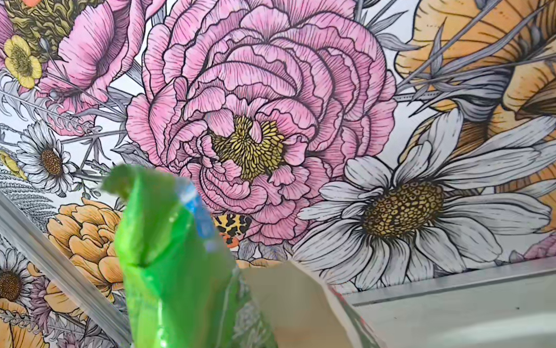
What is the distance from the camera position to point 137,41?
0.443 meters

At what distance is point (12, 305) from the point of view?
0.538 meters

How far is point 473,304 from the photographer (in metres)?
0.541

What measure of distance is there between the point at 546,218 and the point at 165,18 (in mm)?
530

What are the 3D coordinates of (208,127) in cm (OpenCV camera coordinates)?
(-10.1, -5.9, 49.7)

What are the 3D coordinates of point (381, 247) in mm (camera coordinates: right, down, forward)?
(149, 110, 588)

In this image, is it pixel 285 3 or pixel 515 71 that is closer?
pixel 285 3

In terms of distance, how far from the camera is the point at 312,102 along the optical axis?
47.7 centimetres

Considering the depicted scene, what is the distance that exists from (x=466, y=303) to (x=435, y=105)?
260 millimetres

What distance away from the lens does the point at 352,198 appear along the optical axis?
544 mm

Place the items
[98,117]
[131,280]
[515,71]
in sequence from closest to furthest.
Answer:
1. [131,280]
2. [515,71]
3. [98,117]

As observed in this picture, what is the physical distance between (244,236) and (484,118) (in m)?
0.334

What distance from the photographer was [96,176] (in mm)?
547

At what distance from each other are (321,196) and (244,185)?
0.367ft

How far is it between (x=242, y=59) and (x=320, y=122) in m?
0.123

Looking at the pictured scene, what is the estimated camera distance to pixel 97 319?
70.5 centimetres

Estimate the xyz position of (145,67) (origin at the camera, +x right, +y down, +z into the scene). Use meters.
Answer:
(-0.175, -0.130, 0.458)

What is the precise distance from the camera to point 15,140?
516 millimetres

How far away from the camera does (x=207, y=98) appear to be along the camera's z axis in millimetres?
477

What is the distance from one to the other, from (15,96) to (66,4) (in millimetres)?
166

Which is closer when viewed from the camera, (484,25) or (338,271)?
(484,25)

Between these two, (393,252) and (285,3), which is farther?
(393,252)

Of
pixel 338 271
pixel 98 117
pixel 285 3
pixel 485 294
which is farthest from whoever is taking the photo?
pixel 338 271
